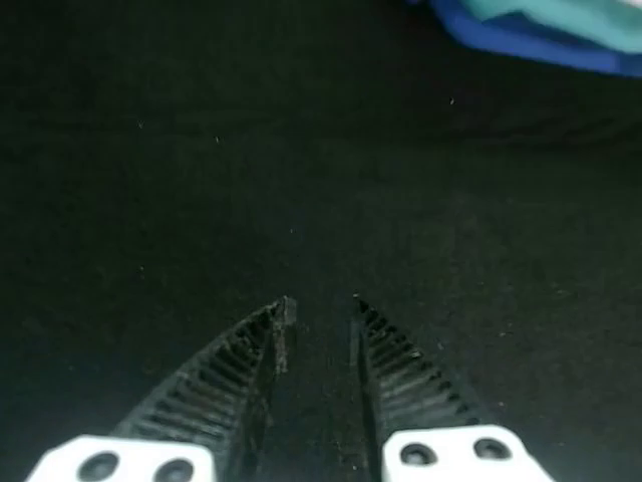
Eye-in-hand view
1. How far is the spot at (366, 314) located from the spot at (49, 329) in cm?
roughly 12.4 cm
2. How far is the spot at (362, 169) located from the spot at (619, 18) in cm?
roughly 9.6 cm
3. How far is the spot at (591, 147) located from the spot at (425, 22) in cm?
roughly 8.3 cm
